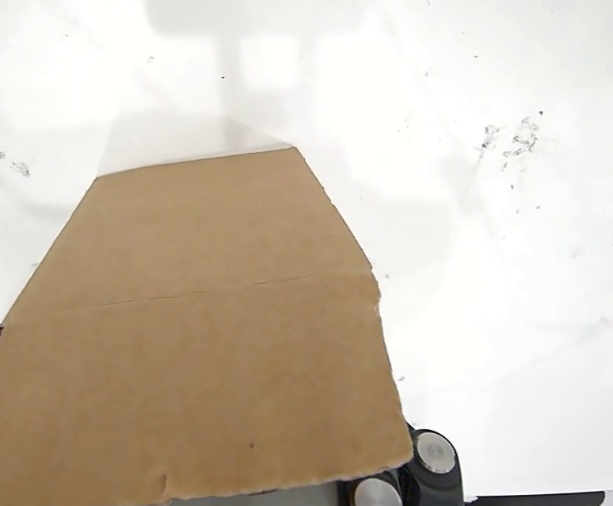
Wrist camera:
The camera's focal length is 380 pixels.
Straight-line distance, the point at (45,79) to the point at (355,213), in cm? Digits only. 12.5
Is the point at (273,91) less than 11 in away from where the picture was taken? Yes
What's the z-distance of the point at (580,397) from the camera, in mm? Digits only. 277
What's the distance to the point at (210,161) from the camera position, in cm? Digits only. 13.7
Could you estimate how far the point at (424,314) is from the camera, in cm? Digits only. 20.6
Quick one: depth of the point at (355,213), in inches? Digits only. 6.5
